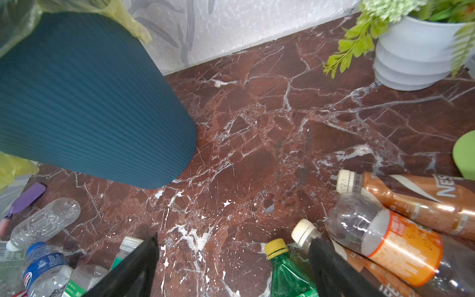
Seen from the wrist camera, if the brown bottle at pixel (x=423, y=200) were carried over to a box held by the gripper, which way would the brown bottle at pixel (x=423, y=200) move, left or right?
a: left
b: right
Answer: a
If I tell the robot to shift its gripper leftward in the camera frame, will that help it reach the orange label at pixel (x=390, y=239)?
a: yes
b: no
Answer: b
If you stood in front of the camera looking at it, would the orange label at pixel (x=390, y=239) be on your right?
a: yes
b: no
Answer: b
